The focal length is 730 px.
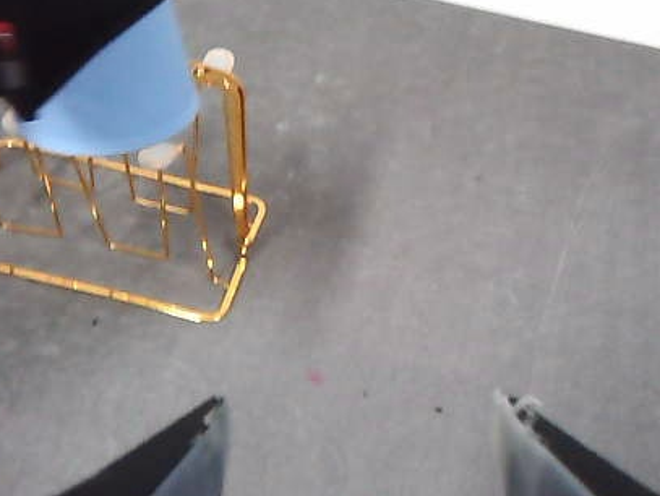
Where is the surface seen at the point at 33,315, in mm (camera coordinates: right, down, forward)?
(-204, 47, 518)

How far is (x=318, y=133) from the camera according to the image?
2.198ft

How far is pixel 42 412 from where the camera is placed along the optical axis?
0.472 meters

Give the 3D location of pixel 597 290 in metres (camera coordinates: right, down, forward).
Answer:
(0.217, 0.035, 0.581)

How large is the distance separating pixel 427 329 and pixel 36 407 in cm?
26.9

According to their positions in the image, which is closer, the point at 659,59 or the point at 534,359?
the point at 534,359

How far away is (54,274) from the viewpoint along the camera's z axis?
541mm

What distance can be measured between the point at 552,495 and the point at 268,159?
1.829 ft

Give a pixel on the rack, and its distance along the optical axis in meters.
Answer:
(88, 237), 0.568 meters

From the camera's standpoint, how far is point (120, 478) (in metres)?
0.095

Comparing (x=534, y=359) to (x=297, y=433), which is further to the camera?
(x=534, y=359)

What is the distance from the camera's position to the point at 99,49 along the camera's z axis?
12.46 inches

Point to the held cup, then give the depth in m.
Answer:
(127, 86), 0.335 m

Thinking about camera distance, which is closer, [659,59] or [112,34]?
[112,34]

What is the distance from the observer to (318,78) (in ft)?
2.364

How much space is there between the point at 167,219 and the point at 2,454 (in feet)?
0.690

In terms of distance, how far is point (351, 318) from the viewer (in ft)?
1.776

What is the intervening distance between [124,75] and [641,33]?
0.676 metres

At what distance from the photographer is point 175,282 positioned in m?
0.548
